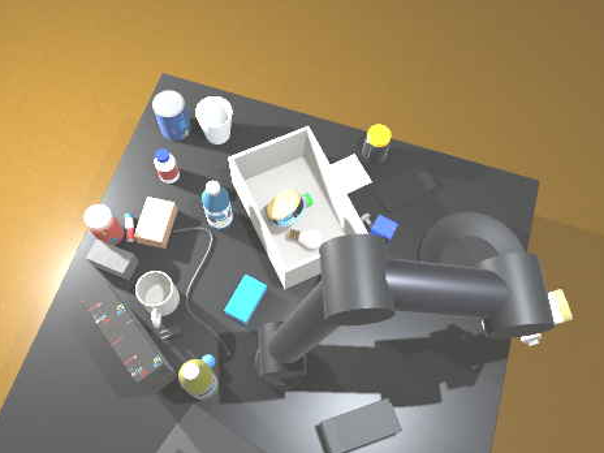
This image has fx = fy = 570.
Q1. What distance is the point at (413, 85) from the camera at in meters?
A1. The camera is separated from the point at (413, 85) by 2.37 m.

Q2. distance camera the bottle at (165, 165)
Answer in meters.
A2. The depth of the bottle at (165, 165) is 1.33 m.

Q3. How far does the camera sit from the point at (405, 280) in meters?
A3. The point at (405, 280) sits 0.69 m from the camera.

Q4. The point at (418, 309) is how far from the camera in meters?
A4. Looking through the camera, the point at (418, 309) is about 0.71 m away.

